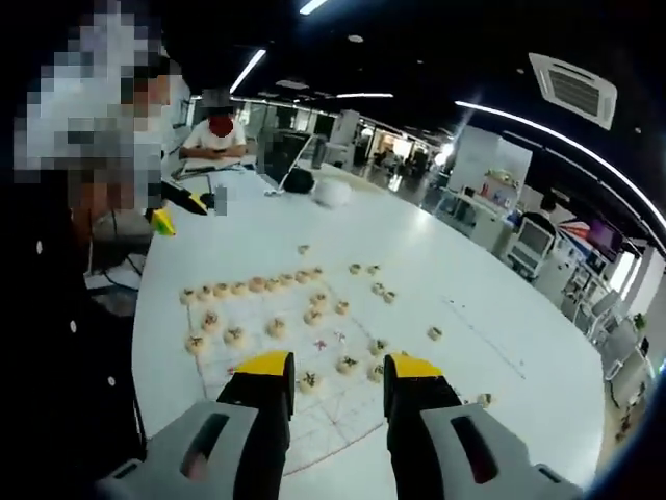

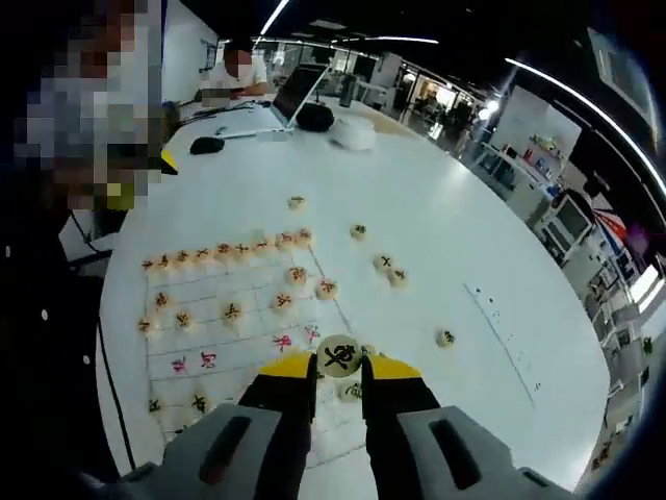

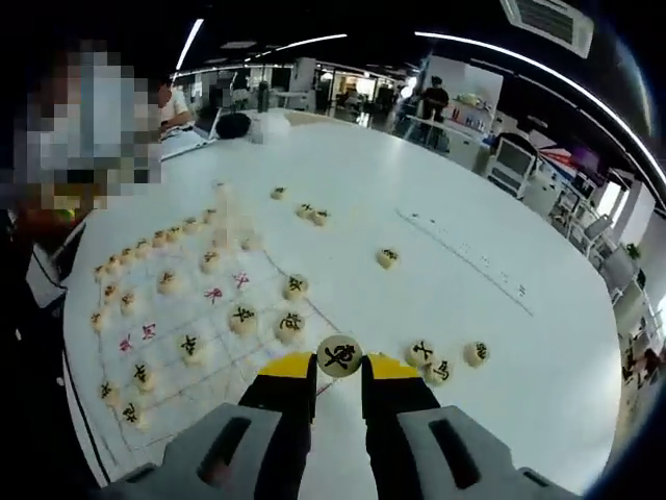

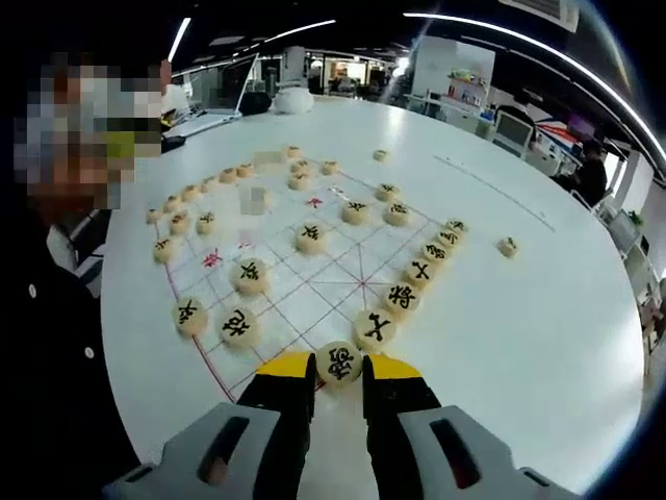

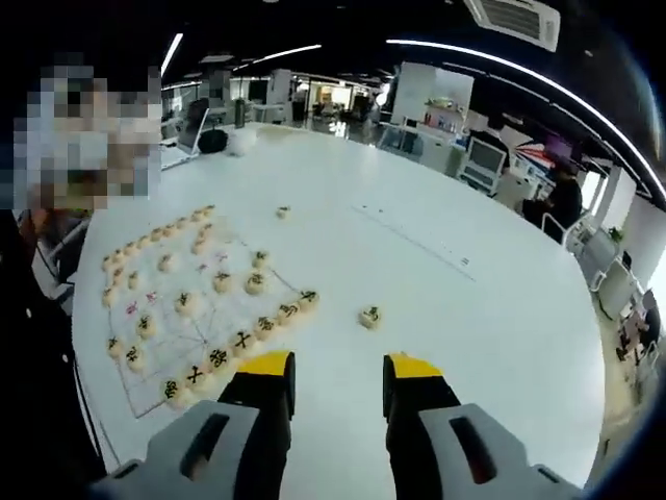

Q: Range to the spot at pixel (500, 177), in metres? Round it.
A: 1.8 m, roughly.
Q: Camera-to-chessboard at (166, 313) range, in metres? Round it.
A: The camera is 0.2 m from the chessboard at (166, 313).
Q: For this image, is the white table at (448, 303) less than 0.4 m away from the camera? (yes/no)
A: Yes
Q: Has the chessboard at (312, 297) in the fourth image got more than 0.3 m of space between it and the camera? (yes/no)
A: No
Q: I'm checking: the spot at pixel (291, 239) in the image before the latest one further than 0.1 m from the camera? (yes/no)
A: Yes
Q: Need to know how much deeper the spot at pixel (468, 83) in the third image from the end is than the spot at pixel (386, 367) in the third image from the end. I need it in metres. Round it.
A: Depth difference is 2.3 m.
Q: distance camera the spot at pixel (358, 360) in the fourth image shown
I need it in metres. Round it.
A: About 0.1 m from the camera.
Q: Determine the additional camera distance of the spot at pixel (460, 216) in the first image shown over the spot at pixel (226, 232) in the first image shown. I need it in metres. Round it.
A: The spot at pixel (460, 216) in the first image shown is farther by 3.3 m.
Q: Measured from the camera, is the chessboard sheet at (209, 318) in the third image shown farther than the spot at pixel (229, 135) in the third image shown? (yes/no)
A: No
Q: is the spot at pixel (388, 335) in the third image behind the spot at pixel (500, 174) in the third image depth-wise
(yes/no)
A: No
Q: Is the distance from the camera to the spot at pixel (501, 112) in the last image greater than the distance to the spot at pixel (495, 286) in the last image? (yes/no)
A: Yes
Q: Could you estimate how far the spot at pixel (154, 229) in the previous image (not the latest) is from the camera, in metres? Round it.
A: Estimated at 0.2 m.
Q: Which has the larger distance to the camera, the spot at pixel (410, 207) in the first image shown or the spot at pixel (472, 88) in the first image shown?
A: Probably the spot at pixel (472, 88) in the first image shown.
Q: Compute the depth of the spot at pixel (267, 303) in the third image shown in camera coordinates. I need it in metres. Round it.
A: Estimated at 0.2 m.
